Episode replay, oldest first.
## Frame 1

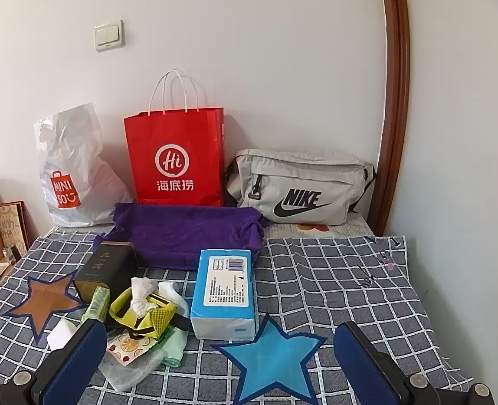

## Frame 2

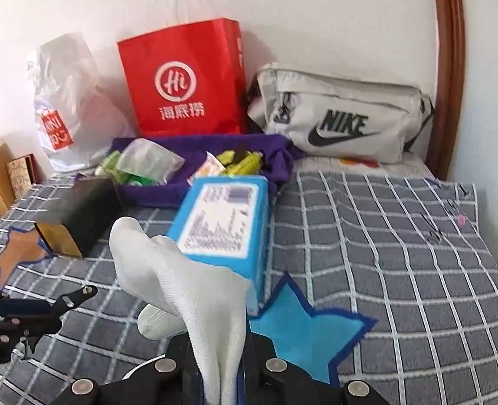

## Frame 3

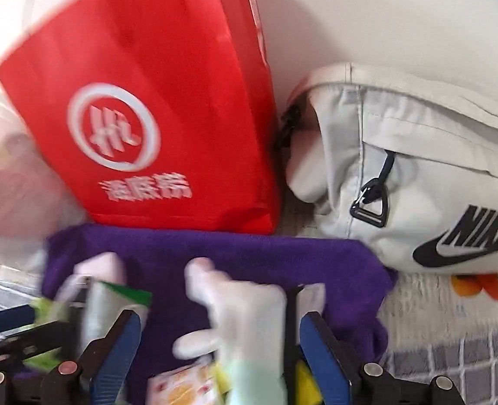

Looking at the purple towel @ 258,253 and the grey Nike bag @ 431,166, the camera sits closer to the grey Nike bag.
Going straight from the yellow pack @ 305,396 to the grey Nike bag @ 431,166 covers 17.9 cm.
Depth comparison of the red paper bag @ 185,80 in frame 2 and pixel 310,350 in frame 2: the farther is the red paper bag @ 185,80 in frame 2.
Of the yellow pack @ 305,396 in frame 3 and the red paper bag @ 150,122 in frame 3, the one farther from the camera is the red paper bag.
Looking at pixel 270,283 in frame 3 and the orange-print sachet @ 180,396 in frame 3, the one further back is pixel 270,283 in frame 3.
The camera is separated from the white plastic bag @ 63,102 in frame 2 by 42.9 cm.
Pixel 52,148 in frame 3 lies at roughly 21.5 cm from the camera.
